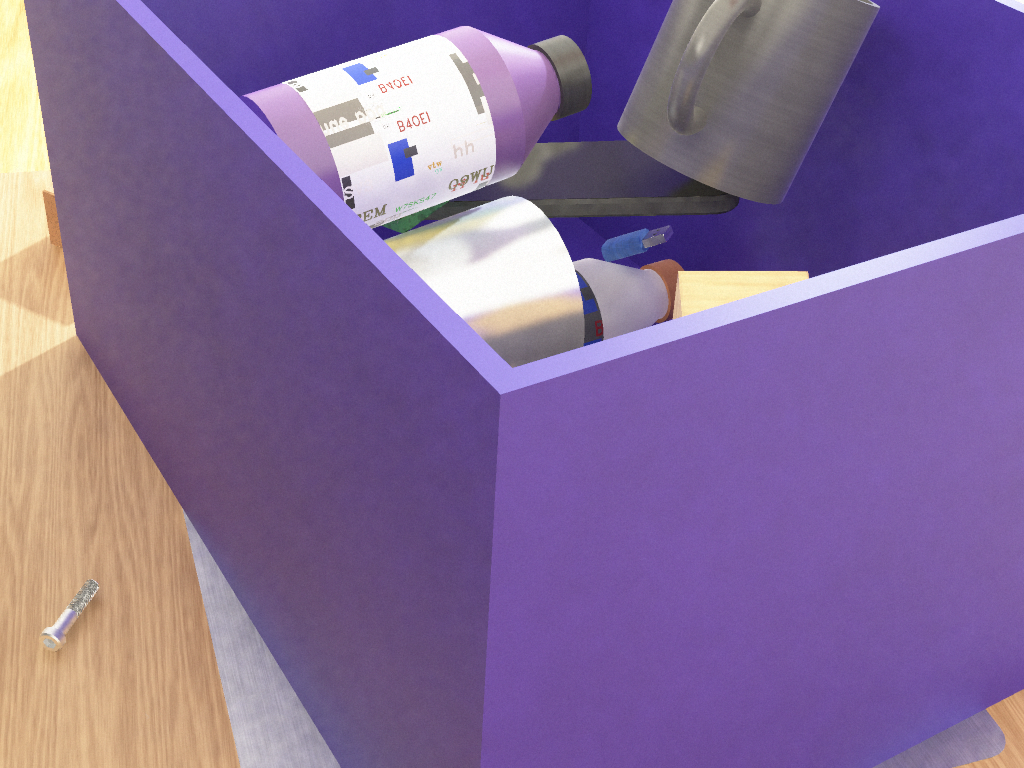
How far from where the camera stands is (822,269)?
0.647m

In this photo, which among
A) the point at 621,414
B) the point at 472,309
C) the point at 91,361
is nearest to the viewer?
the point at 621,414

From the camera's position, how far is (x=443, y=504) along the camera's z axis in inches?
13.62

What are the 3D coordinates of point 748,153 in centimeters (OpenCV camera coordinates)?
(9.0, -8.8, 53.2)

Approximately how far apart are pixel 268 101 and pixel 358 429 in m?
0.147

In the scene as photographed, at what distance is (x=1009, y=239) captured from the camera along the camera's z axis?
372 millimetres

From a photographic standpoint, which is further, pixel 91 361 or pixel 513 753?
pixel 91 361

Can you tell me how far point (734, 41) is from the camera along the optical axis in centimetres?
51.8

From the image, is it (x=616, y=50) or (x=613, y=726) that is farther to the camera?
(x=616, y=50)

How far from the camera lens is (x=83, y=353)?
0.690 m

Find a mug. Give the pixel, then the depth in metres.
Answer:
(743, 88), 0.522 metres

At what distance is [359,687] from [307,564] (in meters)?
0.044

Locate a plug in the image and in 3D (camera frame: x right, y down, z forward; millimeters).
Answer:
[634,243], at (59, -68, 674)

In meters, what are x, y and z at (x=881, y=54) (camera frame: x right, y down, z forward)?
(0.153, -0.136, 0.579)

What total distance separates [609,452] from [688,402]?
23mm

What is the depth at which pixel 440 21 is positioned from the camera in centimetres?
70.9

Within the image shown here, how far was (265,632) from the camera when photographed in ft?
1.747

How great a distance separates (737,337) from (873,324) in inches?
1.86

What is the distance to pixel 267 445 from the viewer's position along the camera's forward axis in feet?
1.522
